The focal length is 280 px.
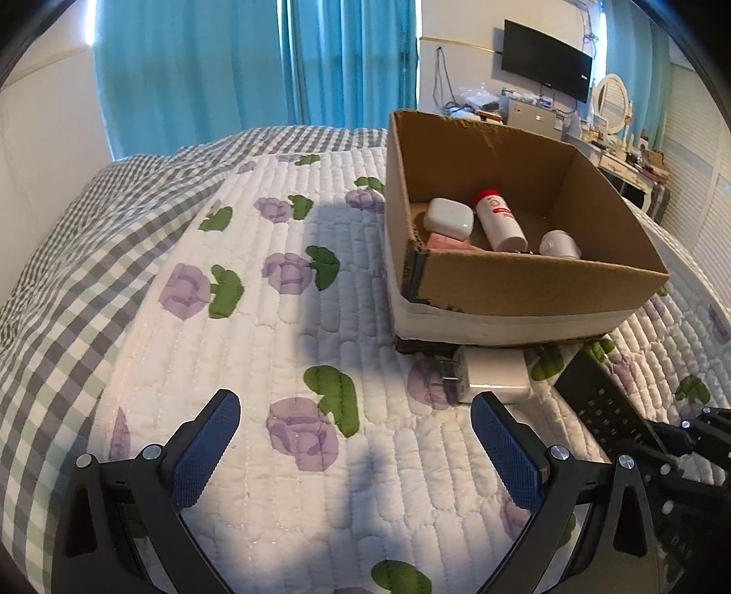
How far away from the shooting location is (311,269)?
222 millimetres

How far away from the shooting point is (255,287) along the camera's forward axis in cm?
19.7

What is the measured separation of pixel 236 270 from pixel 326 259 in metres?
0.076

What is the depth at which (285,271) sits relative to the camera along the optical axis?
216 mm

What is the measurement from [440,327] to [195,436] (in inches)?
5.51

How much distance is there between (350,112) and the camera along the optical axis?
67.31 inches

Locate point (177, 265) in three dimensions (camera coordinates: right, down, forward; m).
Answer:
(-0.123, -0.033, 0.165)

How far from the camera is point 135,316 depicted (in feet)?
0.383

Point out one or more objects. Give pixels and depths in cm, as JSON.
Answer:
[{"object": "white rounded-rectangle case", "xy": [448, 218], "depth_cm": 24.9}, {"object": "small white rounded container", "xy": [560, 245], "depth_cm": 20.5}]

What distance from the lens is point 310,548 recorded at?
9.9 centimetres

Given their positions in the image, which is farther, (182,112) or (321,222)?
(182,112)

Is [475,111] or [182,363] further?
[475,111]

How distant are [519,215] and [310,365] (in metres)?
0.293

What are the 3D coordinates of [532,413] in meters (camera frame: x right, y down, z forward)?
(0.131, 0.074, 0.168)

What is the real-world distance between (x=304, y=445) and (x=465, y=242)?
22.4 centimetres

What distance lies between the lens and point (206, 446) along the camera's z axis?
74mm

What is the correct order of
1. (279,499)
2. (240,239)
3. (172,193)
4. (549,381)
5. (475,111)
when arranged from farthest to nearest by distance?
(475,111)
(172,193)
(240,239)
(549,381)
(279,499)

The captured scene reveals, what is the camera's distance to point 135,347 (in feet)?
0.342
